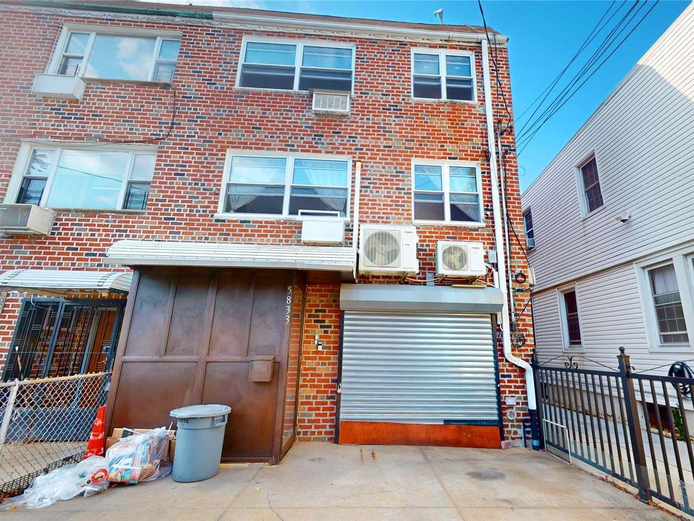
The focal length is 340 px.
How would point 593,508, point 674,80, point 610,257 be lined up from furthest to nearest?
point 610,257 > point 674,80 > point 593,508

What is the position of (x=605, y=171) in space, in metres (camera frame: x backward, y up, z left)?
(-7.64, 2.18, -6.35)

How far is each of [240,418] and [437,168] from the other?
5290 millimetres

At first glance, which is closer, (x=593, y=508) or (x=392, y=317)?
(x=593, y=508)

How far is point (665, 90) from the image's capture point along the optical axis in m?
6.17

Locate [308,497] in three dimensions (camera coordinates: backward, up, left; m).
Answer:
(-3.52, -2.38, 0.36)

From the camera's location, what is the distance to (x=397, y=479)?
3.87 m

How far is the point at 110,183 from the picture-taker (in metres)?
6.74

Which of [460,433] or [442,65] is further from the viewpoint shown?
[442,65]

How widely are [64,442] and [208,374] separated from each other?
8.12 ft

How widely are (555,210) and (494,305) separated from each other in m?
6.35

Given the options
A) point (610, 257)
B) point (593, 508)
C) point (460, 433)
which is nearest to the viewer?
point (593, 508)

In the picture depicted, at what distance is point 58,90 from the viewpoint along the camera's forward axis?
6987 mm

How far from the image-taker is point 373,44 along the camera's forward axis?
723cm

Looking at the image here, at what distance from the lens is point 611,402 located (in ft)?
10.9

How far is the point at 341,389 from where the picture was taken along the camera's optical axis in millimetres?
5396

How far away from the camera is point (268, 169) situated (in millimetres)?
6653

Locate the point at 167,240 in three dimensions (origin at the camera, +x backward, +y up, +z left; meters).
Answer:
(-6.23, 0.34, 2.97)

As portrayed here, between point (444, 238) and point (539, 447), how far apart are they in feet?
11.9

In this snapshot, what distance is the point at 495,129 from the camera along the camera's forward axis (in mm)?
6478

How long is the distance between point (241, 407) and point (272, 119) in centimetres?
511

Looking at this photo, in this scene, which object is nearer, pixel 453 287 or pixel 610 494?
pixel 610 494

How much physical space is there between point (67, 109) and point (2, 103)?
3.58 ft
